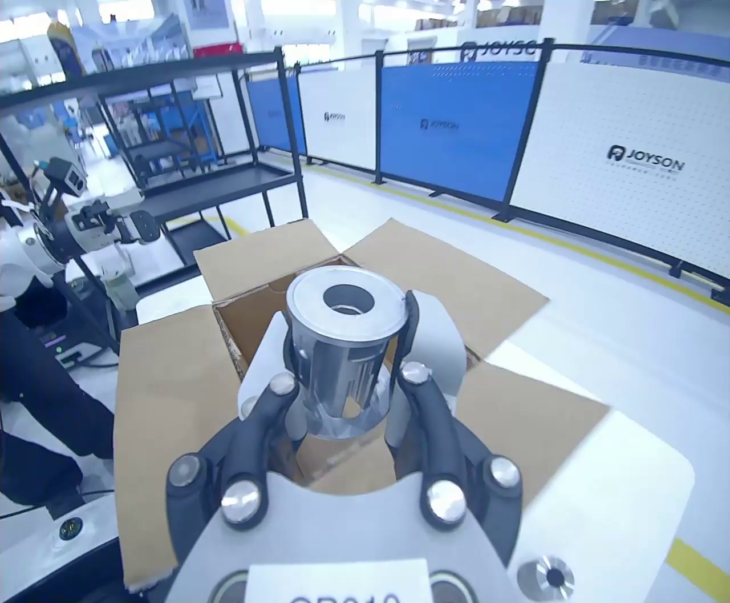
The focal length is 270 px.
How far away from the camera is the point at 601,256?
174.3 cm

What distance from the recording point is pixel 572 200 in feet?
6.01

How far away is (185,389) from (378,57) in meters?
3.08

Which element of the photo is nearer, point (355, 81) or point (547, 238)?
point (547, 238)

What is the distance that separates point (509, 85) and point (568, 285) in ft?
4.73

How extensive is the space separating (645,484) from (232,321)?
0.63 m

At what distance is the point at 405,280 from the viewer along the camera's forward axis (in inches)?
17.15

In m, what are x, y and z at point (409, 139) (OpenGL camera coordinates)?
(0.537, 1.546, -2.514)

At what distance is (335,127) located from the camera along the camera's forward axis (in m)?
3.06

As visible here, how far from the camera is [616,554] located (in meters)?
0.29

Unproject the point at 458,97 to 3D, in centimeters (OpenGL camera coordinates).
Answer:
(83.3, 162.0, -205.2)

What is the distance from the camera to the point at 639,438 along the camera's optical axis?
0.38m

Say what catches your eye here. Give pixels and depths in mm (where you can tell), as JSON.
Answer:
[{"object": "box", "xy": [171, 365], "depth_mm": 323}, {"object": "cylinder", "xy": [336, 354]}]

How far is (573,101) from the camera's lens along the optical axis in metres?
1.57

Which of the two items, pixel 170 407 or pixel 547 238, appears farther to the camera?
pixel 547 238

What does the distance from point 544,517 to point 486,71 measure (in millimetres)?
2559

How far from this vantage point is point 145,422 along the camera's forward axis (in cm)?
27.1

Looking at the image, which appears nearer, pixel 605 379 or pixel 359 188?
pixel 605 379
